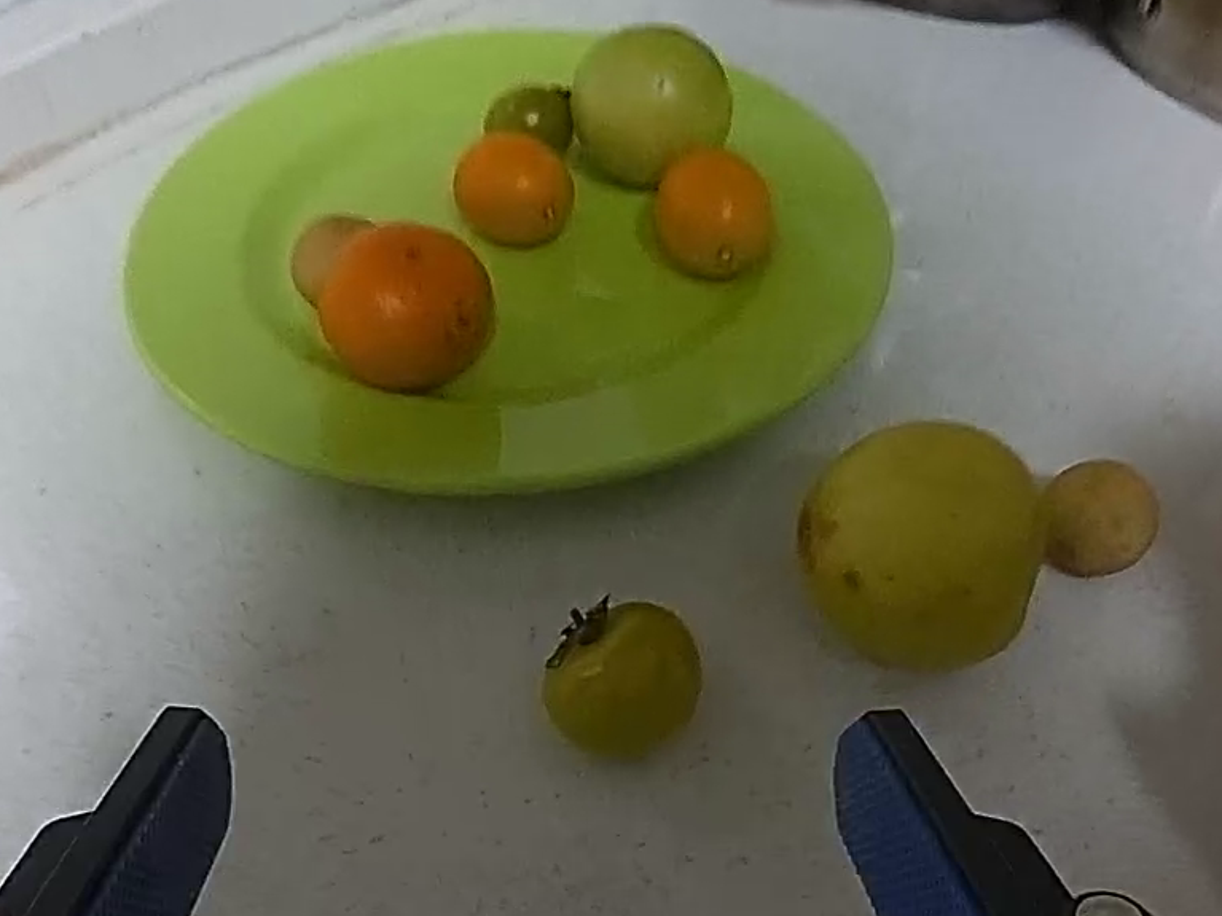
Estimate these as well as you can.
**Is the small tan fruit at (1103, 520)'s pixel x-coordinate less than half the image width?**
no

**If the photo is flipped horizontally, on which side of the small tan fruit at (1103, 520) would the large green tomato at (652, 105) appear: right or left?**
right

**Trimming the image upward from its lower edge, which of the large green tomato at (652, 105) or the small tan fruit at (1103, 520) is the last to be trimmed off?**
the large green tomato

